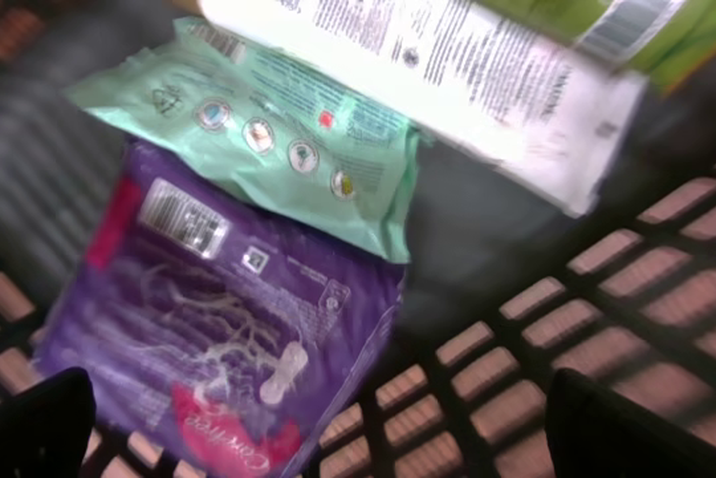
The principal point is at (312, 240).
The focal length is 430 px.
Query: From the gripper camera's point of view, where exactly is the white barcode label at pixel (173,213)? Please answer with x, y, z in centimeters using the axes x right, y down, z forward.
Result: [-5.4, -1.1, 16.8]
